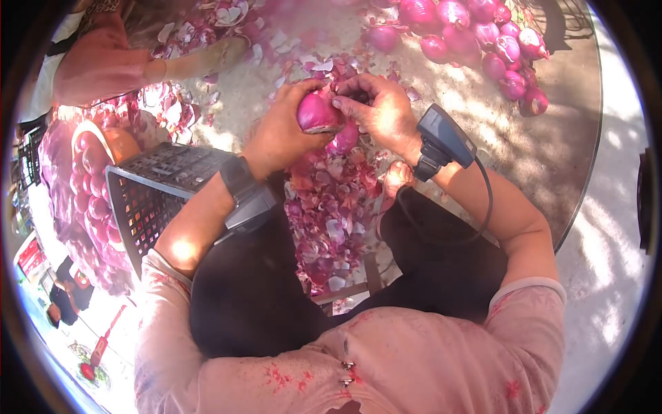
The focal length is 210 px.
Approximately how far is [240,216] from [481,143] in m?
0.688

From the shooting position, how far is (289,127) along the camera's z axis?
24.2 cm

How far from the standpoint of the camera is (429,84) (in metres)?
0.468

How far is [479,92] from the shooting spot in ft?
1.527

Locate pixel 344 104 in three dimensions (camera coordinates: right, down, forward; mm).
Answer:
(15, -116, 235)

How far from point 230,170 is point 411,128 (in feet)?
0.709

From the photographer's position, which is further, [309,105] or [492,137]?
[492,137]

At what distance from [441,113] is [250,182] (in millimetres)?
226

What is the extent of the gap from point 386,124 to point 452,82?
0.443 meters

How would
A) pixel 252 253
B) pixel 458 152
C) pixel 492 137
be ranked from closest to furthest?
1. pixel 458 152
2. pixel 252 253
3. pixel 492 137

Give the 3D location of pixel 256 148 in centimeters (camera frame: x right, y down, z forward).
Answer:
(-9.2, -6.4, 24.0)

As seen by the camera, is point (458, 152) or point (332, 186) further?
point (332, 186)

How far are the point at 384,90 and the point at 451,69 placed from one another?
43.5 centimetres

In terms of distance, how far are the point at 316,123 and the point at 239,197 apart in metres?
0.131

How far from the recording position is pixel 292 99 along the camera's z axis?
0.784 feet

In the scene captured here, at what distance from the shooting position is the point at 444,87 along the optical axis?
1.531ft

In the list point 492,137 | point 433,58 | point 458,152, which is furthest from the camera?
point 492,137

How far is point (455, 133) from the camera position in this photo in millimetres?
178

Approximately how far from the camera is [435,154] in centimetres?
20.3

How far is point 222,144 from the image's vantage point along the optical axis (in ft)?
1.776

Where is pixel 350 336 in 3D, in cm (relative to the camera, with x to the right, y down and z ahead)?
(2.0, 14.4, 19.4)

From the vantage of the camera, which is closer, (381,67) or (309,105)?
(309,105)

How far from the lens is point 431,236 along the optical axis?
303 mm
